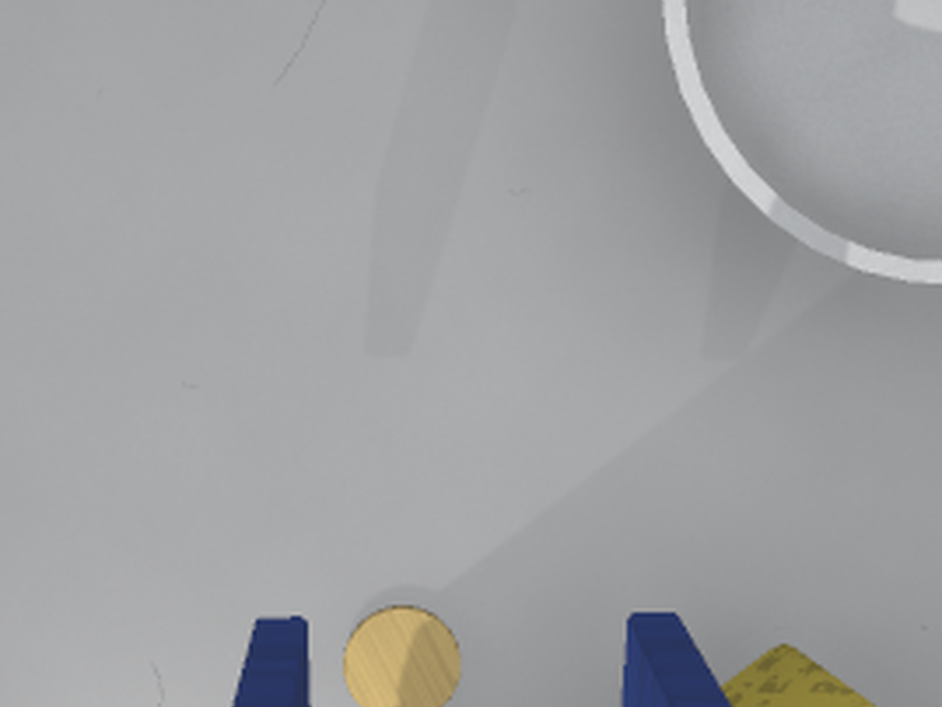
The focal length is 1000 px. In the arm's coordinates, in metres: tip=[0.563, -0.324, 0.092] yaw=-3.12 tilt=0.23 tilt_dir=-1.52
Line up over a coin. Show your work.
Coin: pixel (400, 663)
Spot straight below the gripper: (455, 617)
Error right in the image ≈ -0.009 m
Error up in the image ≈ -0.007 m
Image right, in the arm's axes = (cos(yaw), sin(yaw)) = (cos(-3.12), sin(-3.12)) = (-1.000, -0.022)
Image up, in the arm's axes = (-sin(yaw), cos(yaw)) = (0.022, -1.000)
Move = error right × image right + error up × image up = -0.009 × (-1.000, -0.022) + (-0.007) × (0.022, -1.000) = (0.009, 0.007) m
Goal = tip + move = (0.563, -0.324) + (0.009, 0.007) = (0.572, -0.317) m
Distance to move = √(0.009² + 0.007²) = 0.011 m
Already lined up (within 0.02 m)? 0.011 < 0.02, so yes
